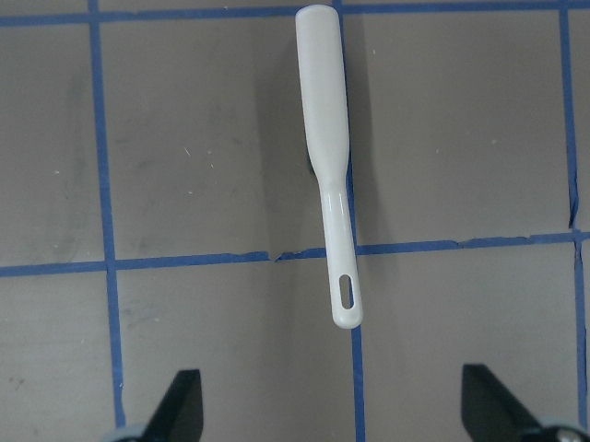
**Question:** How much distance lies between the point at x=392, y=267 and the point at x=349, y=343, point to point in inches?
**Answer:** ~3.4 in

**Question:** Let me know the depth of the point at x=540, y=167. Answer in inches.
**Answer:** ~17.2 in

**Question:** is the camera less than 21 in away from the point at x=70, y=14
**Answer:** yes

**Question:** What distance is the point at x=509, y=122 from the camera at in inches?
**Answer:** ~17.1 in

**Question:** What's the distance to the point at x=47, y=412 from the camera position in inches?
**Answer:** ~16.4 in

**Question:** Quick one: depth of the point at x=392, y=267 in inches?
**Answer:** ~17.0 in

